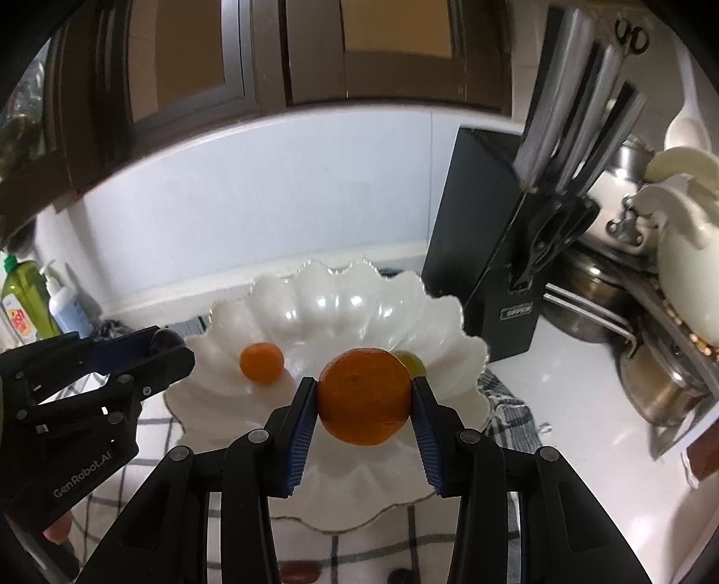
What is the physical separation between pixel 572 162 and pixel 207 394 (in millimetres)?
366

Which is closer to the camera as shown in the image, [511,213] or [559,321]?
[511,213]

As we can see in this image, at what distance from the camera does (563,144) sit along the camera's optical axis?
0.125m

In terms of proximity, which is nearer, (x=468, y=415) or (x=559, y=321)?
(x=468, y=415)

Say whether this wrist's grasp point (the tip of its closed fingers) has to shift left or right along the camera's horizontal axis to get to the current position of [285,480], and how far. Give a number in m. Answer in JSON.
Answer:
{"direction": "left", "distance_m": 0.022}

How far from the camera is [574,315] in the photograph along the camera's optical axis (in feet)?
0.938

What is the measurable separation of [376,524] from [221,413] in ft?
0.566

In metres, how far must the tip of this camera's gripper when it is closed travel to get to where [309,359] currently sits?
0.179

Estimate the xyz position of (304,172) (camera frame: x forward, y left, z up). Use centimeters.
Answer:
(30.2, 7.2, 16.7)

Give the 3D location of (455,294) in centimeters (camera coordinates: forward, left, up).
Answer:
(28.3, -9.8, 1.6)

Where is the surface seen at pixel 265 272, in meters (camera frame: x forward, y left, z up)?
(0.367, 0.136, 0.052)

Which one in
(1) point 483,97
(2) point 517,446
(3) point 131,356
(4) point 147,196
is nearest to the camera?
(3) point 131,356

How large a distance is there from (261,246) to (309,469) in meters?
0.282

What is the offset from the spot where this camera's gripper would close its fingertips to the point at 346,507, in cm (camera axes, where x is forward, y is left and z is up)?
(1.4, 1.2, -8.9)

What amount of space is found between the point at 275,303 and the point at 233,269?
0.106 meters

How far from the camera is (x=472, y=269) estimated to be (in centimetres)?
23.8

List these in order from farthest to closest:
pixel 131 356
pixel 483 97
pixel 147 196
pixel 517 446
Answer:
pixel 483 97 → pixel 147 196 → pixel 517 446 → pixel 131 356

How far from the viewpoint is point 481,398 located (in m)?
0.185

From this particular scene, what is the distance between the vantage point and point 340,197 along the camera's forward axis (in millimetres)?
333

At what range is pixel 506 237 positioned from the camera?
184 millimetres

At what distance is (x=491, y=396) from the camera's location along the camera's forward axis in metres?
0.248

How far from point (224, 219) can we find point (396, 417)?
0.327 meters

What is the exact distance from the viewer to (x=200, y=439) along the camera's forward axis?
0.180 m

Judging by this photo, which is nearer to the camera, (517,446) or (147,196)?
(517,446)

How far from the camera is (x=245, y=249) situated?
350 millimetres

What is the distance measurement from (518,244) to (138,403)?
0.261 metres

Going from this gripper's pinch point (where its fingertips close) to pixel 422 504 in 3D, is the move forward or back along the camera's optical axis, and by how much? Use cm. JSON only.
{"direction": "forward", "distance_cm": 5.0}
